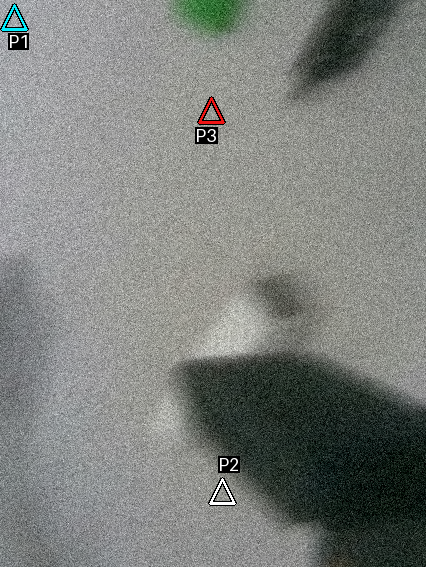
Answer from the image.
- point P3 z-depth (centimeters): 23
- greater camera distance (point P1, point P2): point P1
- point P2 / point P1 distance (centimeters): 31
